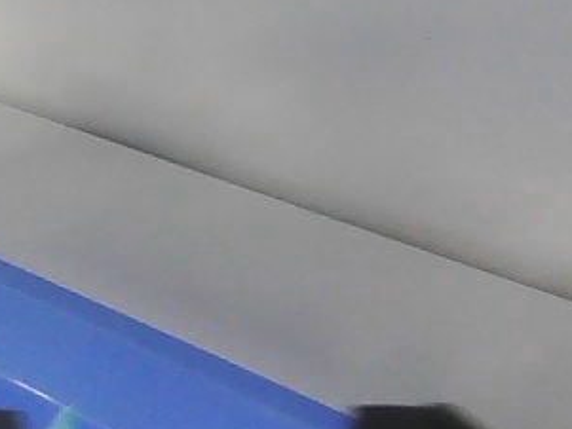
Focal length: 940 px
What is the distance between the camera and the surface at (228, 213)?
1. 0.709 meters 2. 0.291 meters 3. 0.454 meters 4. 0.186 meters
3
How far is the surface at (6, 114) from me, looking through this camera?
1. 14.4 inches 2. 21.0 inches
2
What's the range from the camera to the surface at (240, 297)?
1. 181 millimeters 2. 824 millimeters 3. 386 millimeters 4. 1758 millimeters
3
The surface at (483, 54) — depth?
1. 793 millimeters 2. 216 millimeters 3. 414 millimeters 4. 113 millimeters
3
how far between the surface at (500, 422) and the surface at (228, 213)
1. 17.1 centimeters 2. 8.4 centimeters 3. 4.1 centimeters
1
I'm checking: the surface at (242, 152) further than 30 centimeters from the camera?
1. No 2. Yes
2
